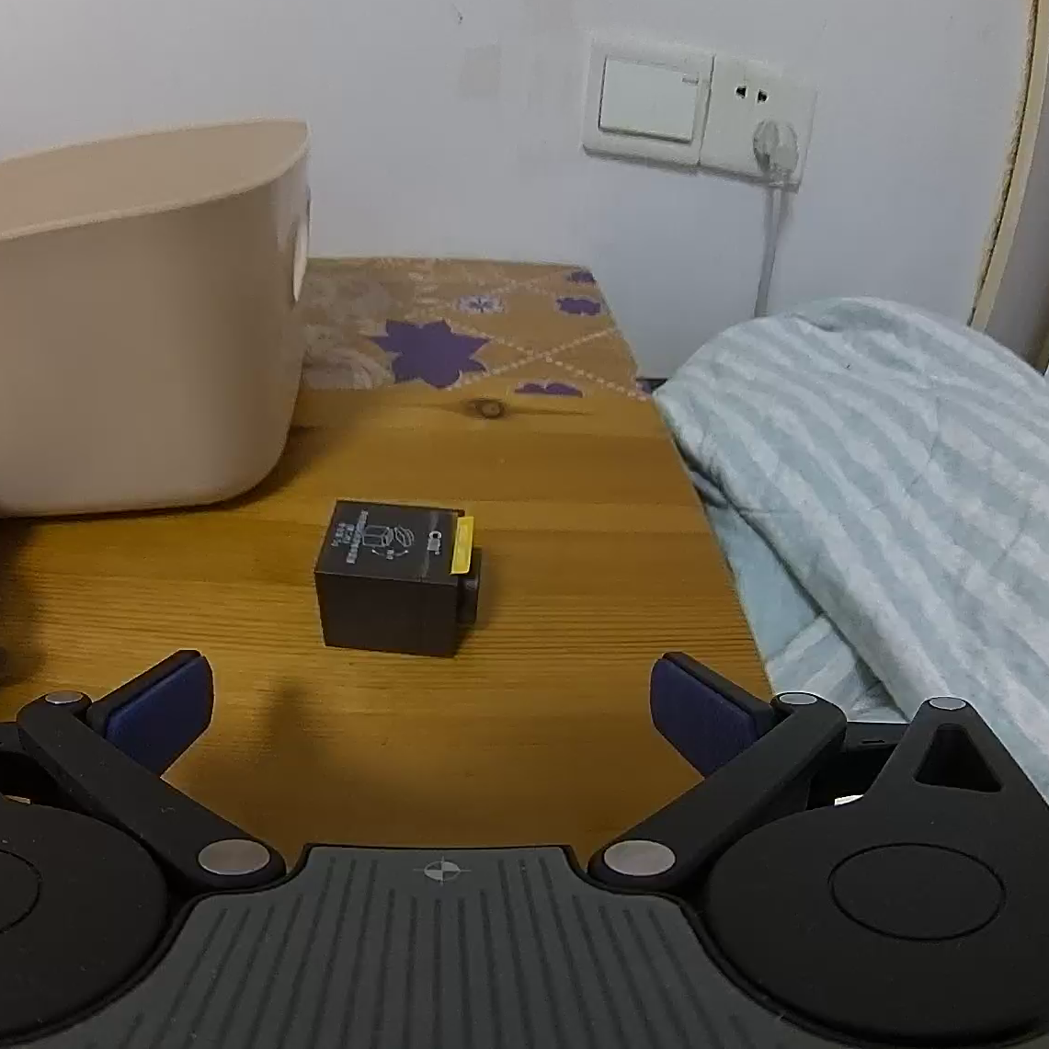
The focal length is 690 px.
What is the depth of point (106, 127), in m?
0.414
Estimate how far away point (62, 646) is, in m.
0.200
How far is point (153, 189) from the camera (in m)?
0.335
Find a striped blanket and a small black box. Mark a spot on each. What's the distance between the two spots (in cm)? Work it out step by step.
Striped blanket: pixel (922, 523), depth: about 24.9 cm
Small black box: pixel (396, 574), depth: about 18.6 cm
Gap in the image plane: about 22.4 cm
Depth gap = 24.9 - 18.6 = 6.3 cm
Straight-line distance = sqrt(gap in the image plane^2 + depth gap^2) = sqrt(22.4^2 + 6.3^2) = 23.3 cm
